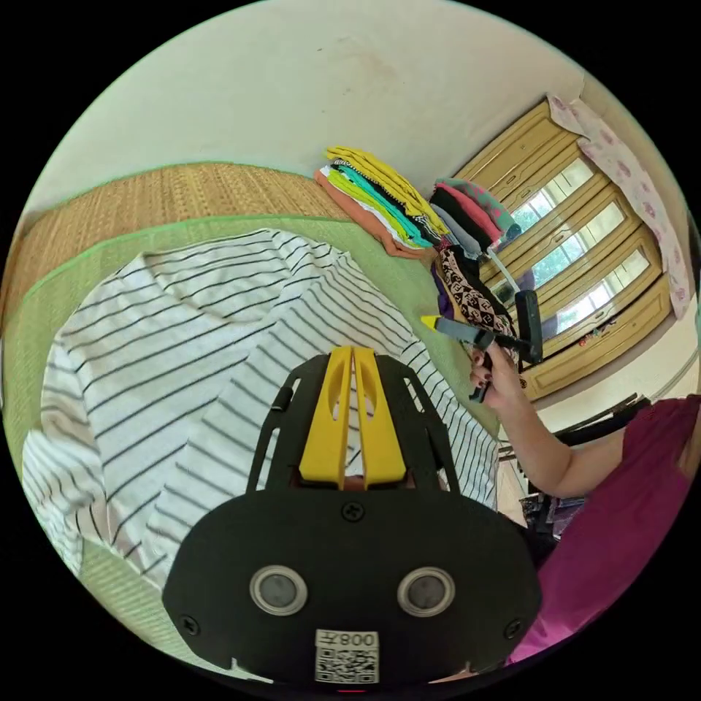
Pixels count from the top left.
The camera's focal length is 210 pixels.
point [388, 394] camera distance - 9 centimeters
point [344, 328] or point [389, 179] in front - point [344, 328]
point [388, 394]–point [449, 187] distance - 129 centimeters
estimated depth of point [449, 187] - 82 centimeters
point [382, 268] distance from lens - 52 centimeters
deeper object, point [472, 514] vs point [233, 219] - point [233, 219]
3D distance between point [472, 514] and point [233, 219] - 48 centimeters
